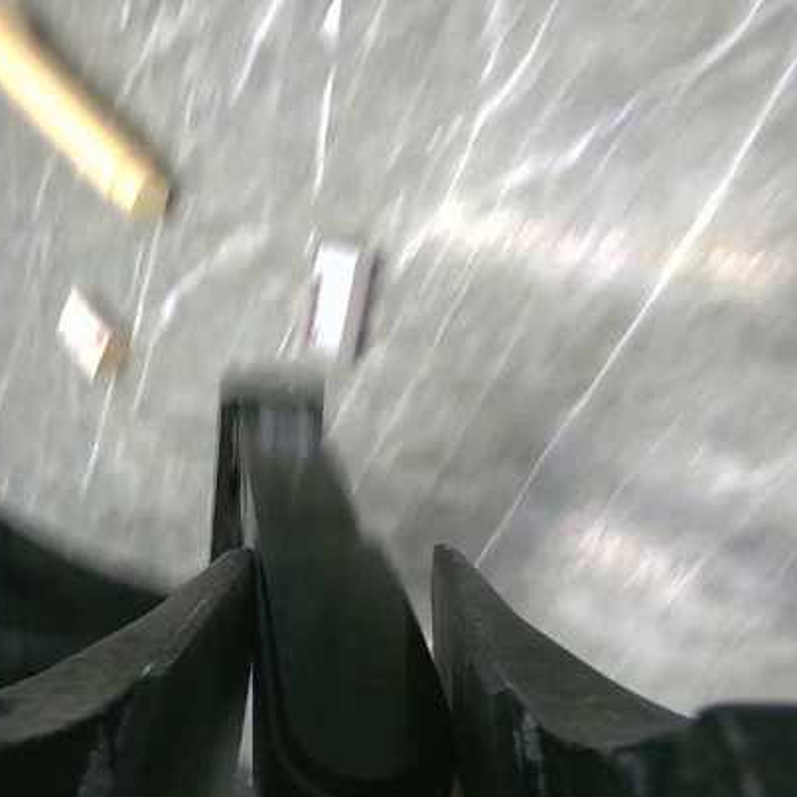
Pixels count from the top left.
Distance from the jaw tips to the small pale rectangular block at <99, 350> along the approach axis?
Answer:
~29.6 cm
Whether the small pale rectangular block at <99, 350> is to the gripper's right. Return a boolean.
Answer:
false
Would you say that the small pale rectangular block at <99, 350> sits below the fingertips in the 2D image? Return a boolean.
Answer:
false
